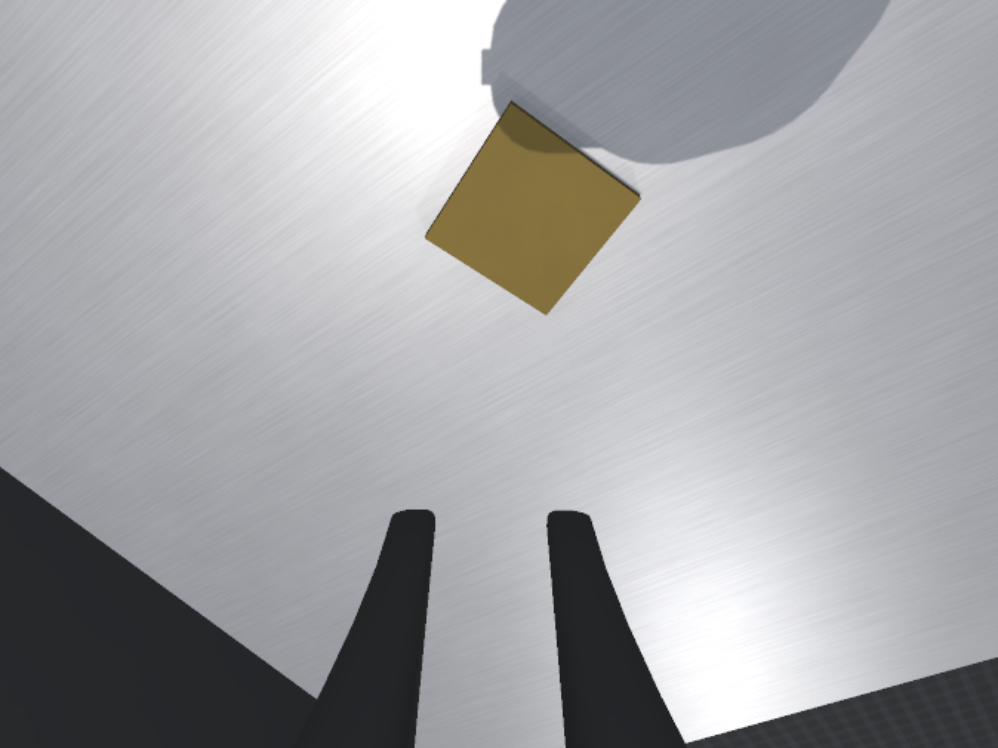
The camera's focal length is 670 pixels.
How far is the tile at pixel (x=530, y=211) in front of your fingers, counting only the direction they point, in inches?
About 8.8 inches.
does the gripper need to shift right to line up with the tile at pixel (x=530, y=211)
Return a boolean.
True
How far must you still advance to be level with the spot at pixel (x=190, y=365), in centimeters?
Something like 23.8 centimeters.
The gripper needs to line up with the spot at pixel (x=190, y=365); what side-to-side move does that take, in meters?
0.163 meters to the left, approximately.
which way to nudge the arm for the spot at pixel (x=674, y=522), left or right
Right, no doubt.
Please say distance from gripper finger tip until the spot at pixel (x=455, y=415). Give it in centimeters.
Close to 27.7 centimeters.
